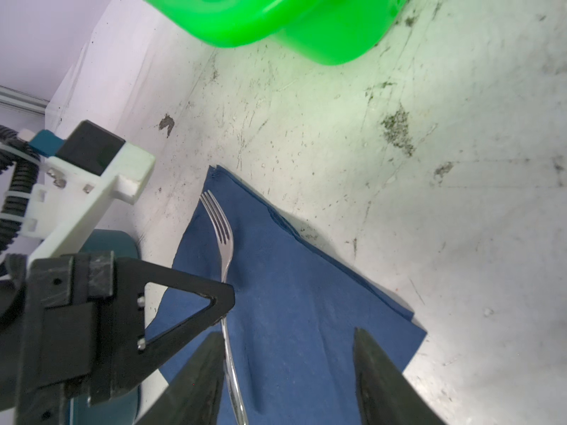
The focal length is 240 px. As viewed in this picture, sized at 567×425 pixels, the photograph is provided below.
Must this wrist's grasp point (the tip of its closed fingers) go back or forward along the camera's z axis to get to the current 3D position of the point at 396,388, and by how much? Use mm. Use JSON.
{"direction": "back", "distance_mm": 31}

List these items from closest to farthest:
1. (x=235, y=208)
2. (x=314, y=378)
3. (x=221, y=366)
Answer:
(x=221, y=366) → (x=314, y=378) → (x=235, y=208)

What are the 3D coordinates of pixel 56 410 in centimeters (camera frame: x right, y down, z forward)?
(-8.7, 7.1, 9.3)

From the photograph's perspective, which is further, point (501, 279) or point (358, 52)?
point (358, 52)

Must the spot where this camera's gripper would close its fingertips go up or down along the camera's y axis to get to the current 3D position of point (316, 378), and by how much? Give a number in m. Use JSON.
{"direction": "down", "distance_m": 0.053}

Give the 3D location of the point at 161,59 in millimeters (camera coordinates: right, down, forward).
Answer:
(-153, -180, 295)

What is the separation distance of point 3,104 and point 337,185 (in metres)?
0.862

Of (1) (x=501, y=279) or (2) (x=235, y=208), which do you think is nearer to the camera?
(1) (x=501, y=279)

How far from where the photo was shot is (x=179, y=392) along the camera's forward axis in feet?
0.216

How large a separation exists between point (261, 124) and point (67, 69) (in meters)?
0.639

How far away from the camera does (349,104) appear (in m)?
0.157

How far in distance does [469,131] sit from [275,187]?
12.5 cm

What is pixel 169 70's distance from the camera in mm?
284

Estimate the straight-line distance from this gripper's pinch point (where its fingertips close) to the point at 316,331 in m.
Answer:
0.068

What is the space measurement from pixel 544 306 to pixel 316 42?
6.25 inches

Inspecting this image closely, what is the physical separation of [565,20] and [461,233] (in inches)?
3.91

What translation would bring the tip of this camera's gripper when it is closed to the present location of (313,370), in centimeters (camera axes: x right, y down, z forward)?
(2.0, 5.0, 6.3)

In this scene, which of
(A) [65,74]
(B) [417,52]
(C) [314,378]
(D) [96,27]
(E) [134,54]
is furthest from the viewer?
(A) [65,74]

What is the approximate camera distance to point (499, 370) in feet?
0.367

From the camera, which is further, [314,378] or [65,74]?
[65,74]

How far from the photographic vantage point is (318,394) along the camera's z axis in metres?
0.156

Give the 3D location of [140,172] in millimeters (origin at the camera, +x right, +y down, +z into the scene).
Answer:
(-94, -25, 157)

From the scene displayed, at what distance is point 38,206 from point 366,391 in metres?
0.187

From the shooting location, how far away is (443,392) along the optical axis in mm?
124

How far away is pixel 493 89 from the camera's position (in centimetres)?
11.6

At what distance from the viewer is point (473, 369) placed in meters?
0.117

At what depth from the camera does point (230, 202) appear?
0.211m
